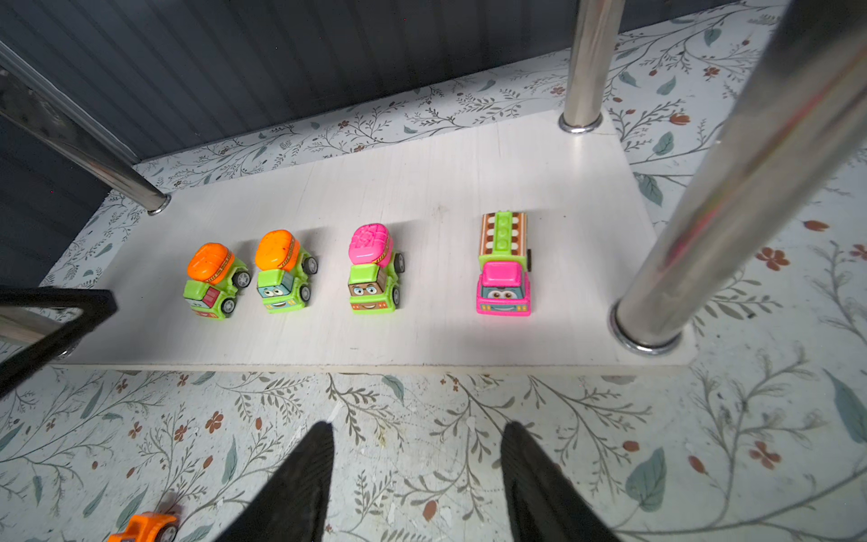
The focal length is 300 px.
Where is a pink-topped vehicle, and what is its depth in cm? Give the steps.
Location: (504, 253)
Edge pixels: (503, 212), (503, 315)
Apparent size = 315 - 212 = 103 px
Actual size ≈ 5.4 cm
Distance from the camera = focal length * actual size / apparent size = 300 * 5.4 / 103 = 15.7 cm
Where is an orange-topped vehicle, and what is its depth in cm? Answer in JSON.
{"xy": [218, 273], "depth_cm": 23.0}
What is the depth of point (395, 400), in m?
0.235
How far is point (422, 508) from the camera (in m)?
0.196
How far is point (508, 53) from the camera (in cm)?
44.2
